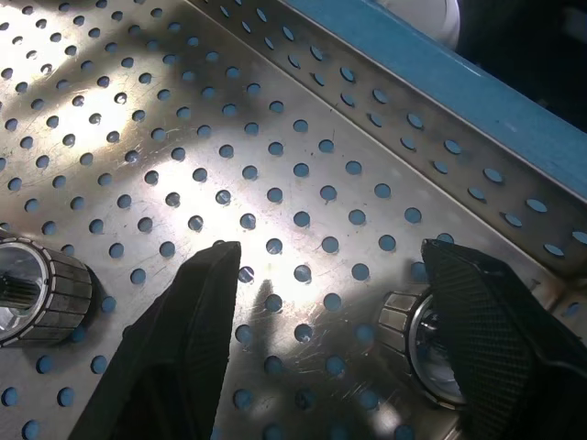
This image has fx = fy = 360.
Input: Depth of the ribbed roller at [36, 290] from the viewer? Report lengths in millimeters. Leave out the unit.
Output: 128
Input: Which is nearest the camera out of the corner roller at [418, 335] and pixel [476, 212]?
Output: corner roller at [418, 335]
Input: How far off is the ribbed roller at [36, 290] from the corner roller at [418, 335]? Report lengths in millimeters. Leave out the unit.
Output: 134
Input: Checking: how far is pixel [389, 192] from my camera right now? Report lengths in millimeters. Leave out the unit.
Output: 149
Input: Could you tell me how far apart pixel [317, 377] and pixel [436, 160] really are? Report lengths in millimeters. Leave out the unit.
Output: 97
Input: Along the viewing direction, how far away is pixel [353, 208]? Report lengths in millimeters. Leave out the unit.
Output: 149
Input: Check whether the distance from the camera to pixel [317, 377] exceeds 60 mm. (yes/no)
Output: yes
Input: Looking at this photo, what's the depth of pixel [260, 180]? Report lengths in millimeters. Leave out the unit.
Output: 158
